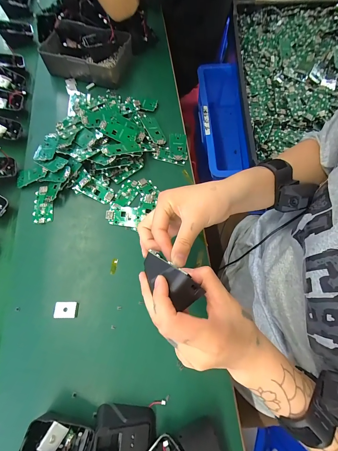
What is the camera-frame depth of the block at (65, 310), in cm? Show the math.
Opposite edges: (53, 310), (77, 310)
Physical span across the line of sight ≈ 3.3 cm
Span in the image = 77 - 53 = 24 px
Focal length ≈ 220 px
Distance = focal length × physical span / span in the image = 220 × 3.3 / 24 = 30.2 cm
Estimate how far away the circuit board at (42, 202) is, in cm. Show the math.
Opposite edges: (42, 185), (42, 224)
Physical span across the line of sight ≈ 6.3 cm
Span in the image = 224 - 185 = 39 px
Distance = focal length × physical span / span in the image = 220 × 6.3 / 39 = 35.5 cm
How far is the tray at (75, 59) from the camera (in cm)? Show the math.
Opposite edges: (40, 44), (129, 63)
Physical span across the line of sight ≈ 19.3 cm
Span in the image = √((129 - 40)² + (63 - 44)²) = 91 px
Distance = focal length × physical span / span in the image = 220 × 19.3 / 91 = 46.7 cm
